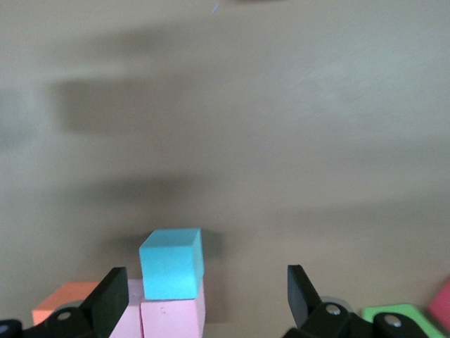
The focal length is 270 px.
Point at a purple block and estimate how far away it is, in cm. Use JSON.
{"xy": [166, 318], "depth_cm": 30.4}
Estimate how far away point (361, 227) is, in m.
0.338
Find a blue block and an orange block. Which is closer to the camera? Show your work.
Blue block: pixel (171, 253), depth: about 29.3 cm
Orange block: pixel (74, 291), depth: about 34.7 cm
Compare the depths: 29.3 < 34.7
Closer to the camera: blue block
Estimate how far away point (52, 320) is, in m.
0.100
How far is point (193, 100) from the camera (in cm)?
32.9
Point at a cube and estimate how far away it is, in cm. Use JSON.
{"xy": [439, 305], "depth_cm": 33.2}
